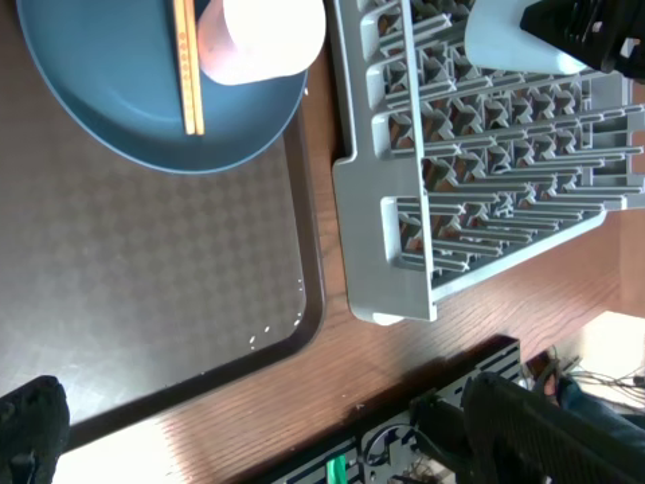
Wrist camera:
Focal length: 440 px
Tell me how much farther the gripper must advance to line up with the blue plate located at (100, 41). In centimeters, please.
about 26.5 cm
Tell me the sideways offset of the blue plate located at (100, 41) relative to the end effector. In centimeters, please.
left: 11.4 cm
